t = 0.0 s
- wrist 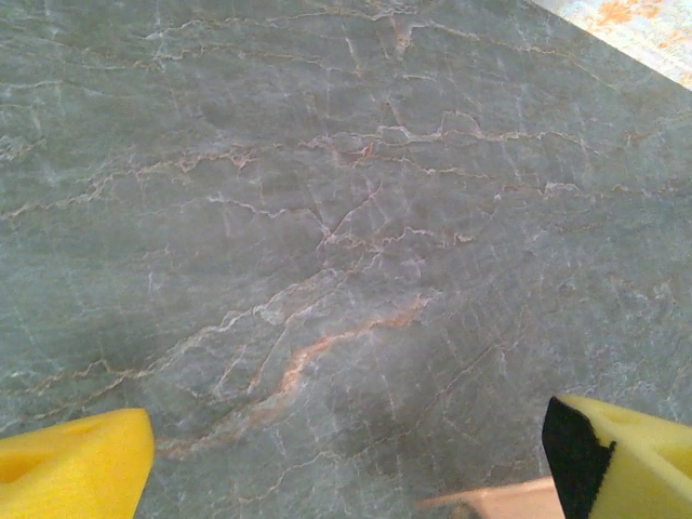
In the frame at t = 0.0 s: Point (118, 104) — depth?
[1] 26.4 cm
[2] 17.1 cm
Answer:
[2]
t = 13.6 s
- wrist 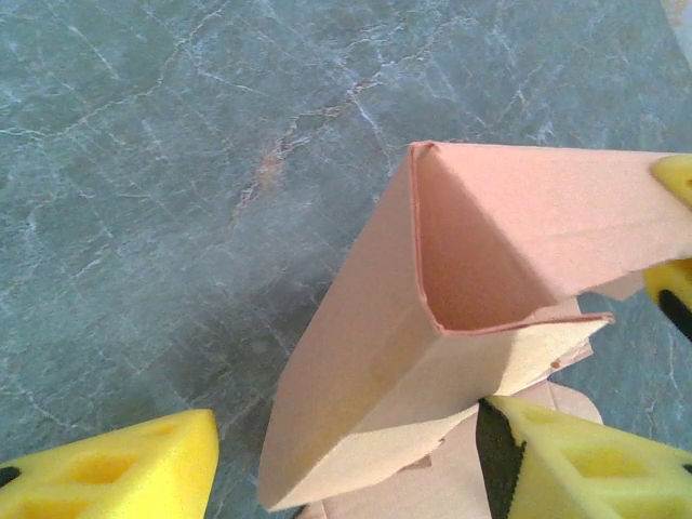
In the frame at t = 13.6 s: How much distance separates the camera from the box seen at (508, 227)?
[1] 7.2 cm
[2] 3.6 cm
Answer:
[1]
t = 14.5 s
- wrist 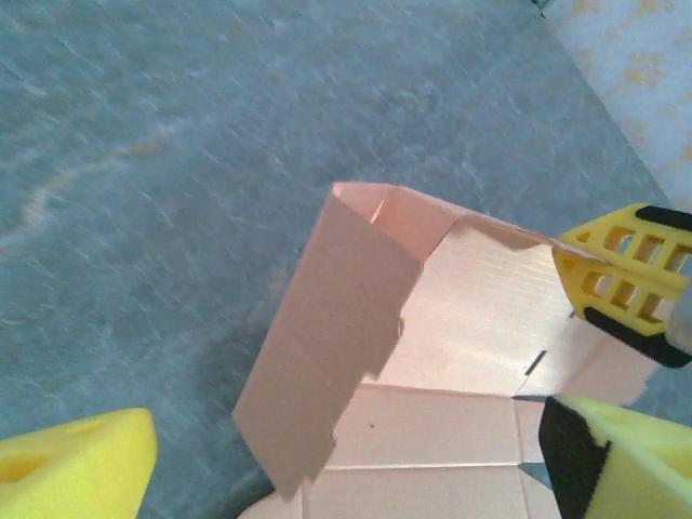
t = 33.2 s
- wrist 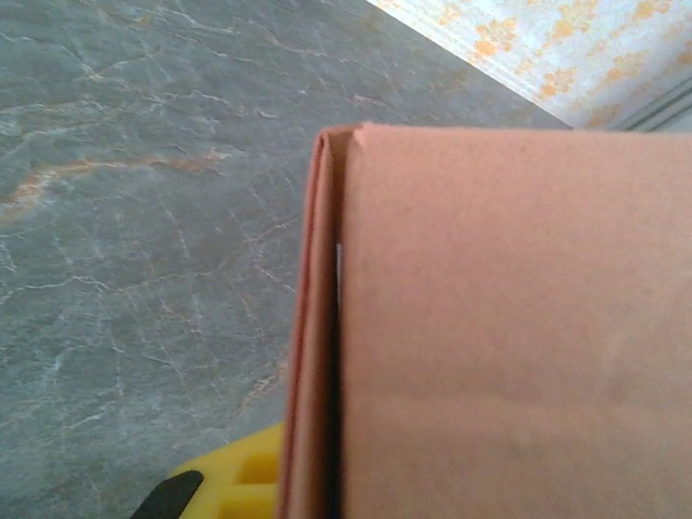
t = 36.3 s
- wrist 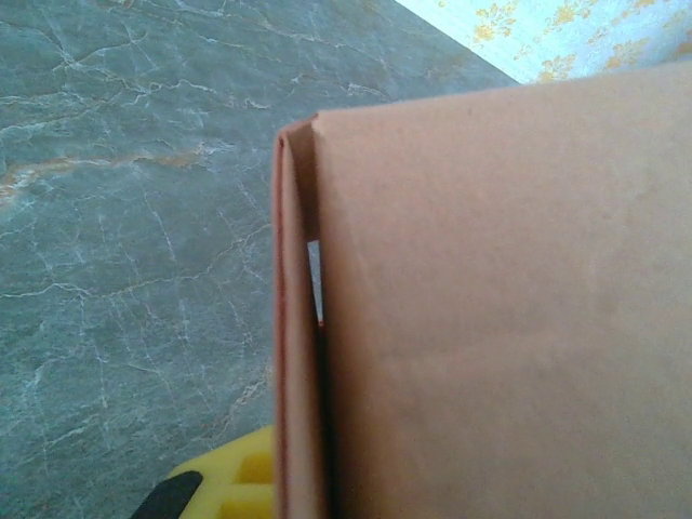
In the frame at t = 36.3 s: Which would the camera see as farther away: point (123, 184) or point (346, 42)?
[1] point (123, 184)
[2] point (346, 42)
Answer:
[2]
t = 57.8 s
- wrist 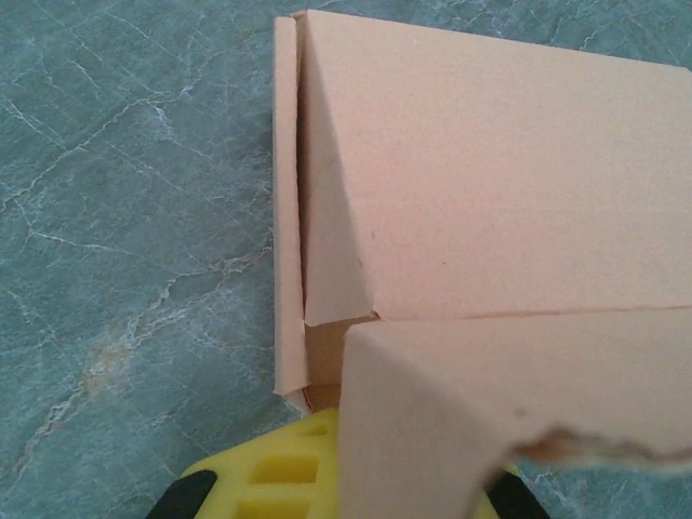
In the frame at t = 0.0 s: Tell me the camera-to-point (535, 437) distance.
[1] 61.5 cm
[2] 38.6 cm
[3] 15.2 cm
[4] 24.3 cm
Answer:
[4]
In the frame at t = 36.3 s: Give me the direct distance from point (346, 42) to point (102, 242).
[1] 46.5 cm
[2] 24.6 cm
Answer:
[2]
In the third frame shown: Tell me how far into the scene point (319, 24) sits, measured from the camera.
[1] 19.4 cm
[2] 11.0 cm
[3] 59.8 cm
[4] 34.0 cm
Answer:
[4]
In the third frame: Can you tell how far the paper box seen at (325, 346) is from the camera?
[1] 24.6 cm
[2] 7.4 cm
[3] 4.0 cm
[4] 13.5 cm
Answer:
[4]
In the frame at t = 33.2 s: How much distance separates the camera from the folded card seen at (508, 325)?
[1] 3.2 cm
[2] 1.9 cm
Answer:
[1]
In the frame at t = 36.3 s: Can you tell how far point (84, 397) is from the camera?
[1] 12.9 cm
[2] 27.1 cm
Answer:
[1]
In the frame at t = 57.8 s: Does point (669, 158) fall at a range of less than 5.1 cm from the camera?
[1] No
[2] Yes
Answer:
[1]
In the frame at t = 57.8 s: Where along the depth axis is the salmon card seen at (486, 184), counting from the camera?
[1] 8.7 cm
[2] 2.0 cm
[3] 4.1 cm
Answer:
[1]
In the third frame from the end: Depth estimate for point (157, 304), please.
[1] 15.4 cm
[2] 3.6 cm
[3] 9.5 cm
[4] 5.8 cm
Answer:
[1]
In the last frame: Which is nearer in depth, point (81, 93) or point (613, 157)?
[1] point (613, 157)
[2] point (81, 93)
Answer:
[1]
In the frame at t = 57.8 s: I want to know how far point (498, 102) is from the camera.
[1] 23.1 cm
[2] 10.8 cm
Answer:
[2]
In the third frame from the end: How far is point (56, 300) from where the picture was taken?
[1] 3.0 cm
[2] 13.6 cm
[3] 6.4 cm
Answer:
[2]
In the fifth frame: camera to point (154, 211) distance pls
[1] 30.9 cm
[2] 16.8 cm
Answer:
[2]
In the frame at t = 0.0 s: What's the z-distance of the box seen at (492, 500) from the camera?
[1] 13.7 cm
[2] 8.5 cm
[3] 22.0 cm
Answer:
[3]
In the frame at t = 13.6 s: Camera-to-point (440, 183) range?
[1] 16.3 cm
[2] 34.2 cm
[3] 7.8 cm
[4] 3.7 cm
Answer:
[3]
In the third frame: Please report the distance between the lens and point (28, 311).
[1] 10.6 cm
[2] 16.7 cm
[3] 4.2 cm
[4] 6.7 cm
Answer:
[2]
